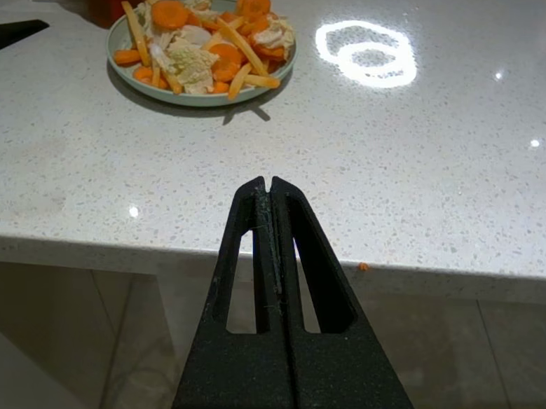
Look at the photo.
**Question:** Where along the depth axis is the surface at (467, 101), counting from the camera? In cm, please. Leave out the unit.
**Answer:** 49.7

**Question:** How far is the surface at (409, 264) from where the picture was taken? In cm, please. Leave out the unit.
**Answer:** 34.5

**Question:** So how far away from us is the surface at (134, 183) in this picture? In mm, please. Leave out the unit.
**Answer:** 370

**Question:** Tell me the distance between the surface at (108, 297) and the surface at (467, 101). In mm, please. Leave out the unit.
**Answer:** 802

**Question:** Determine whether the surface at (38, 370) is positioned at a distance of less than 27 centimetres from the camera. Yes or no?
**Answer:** no

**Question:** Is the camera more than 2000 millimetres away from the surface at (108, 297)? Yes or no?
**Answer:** no

